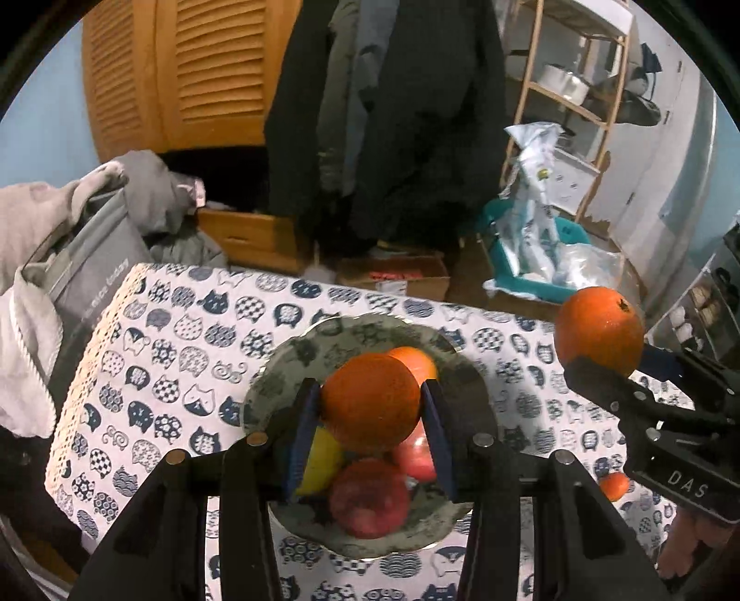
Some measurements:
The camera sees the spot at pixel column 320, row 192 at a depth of 20.9 inches.
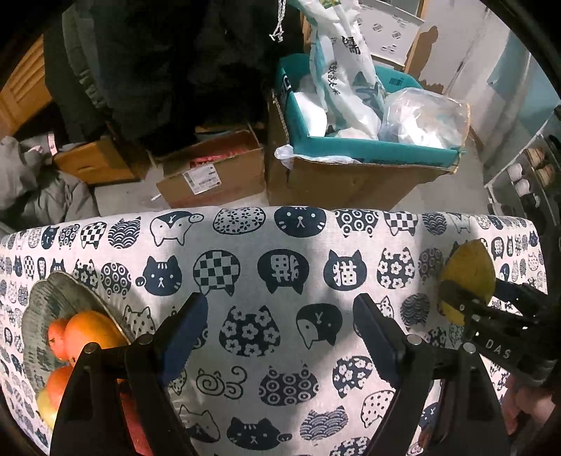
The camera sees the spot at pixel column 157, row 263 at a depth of 6.2 inches.
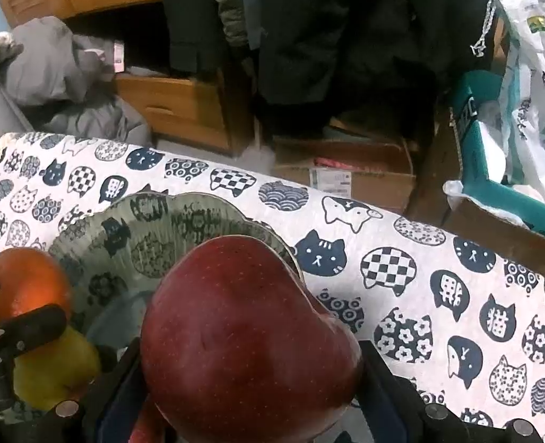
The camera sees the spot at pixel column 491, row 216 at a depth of 13.1 inches.
